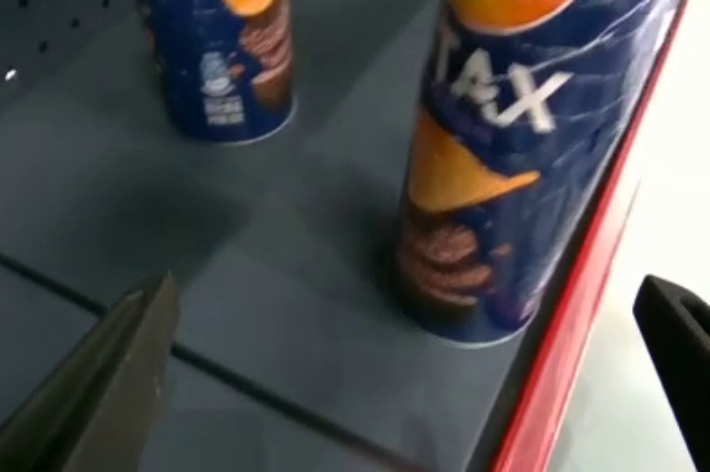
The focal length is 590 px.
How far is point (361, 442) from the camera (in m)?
0.213
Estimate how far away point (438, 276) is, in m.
0.211
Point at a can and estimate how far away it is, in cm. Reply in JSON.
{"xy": [217, 24], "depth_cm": 24.4}
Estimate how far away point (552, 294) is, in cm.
25.8
